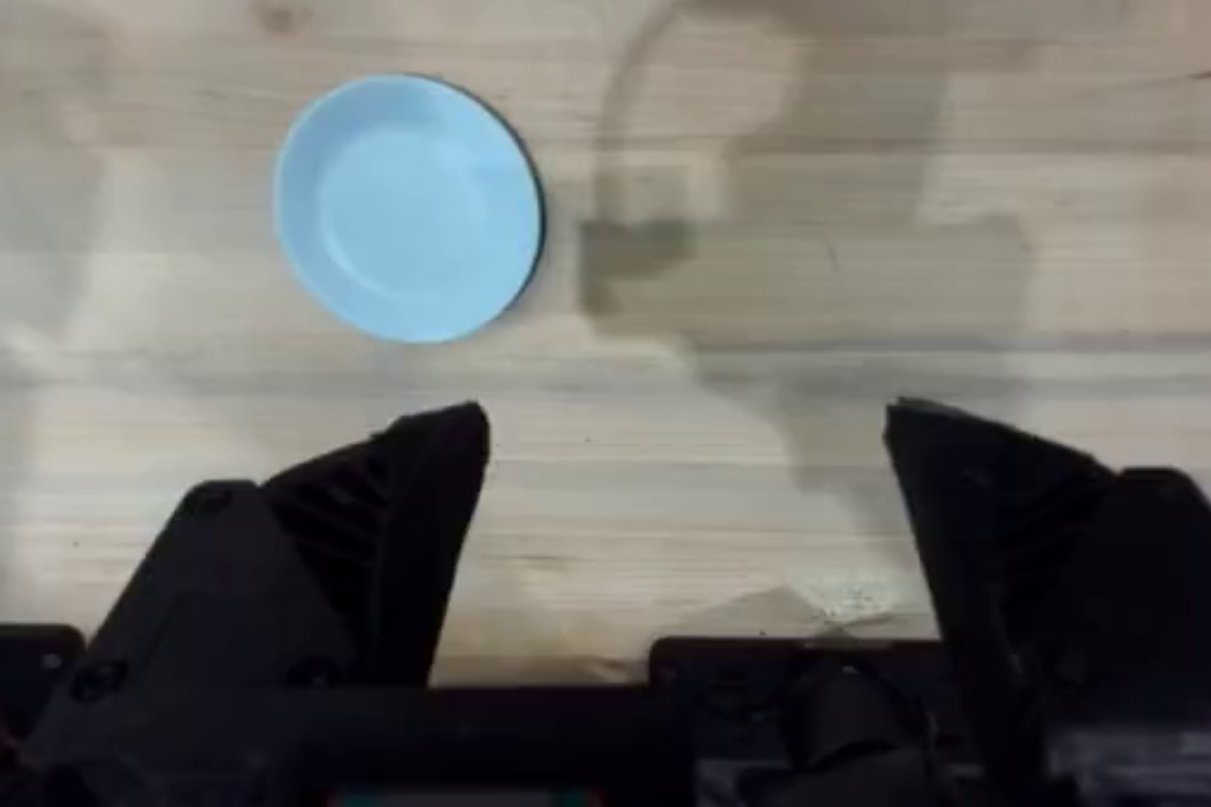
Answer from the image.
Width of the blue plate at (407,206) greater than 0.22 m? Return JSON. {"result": false}
